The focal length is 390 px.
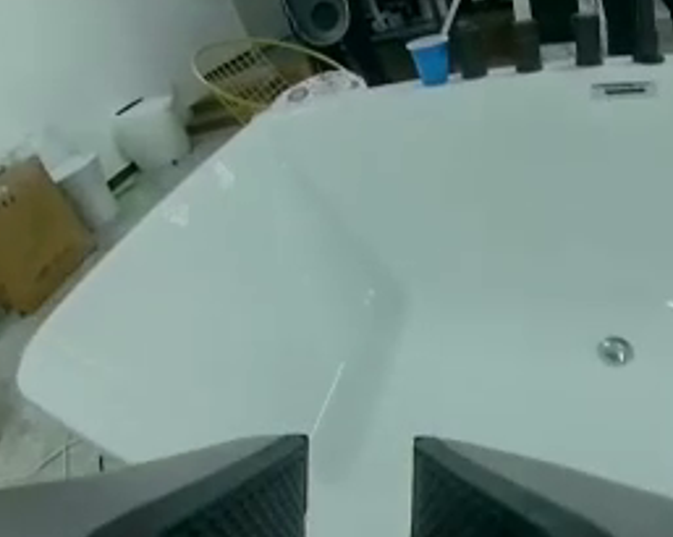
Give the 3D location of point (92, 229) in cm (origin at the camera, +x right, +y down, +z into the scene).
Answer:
(-153.1, -22.9, 226.6)

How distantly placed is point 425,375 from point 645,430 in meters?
0.430

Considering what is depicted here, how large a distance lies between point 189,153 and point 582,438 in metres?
2.977

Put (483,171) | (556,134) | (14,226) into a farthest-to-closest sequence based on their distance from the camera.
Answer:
(14,226) > (483,171) > (556,134)

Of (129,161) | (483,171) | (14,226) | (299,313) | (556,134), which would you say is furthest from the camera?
(129,161)

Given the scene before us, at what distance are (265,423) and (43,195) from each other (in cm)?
189.9

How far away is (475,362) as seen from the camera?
76.7 centimetres

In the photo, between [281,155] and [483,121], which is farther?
[281,155]

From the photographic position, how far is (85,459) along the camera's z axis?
99.9 centimetres

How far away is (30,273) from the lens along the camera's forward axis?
1.755 m

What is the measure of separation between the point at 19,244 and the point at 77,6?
1.978 m

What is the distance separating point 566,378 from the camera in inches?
26.54

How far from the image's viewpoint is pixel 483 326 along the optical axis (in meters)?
0.814

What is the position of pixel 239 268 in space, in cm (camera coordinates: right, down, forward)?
(-17.3, 0.1, 69.3)

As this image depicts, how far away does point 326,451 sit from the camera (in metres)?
0.729

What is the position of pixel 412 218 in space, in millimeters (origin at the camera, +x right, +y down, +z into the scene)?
(155, -102, 788)

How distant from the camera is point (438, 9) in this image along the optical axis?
2173mm

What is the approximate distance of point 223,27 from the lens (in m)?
3.580

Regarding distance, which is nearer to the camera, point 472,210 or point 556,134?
point 556,134

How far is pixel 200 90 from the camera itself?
11.255 ft

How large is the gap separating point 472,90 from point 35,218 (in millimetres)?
2123

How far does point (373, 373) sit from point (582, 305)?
0.465 m

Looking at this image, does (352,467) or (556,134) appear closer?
(556,134)
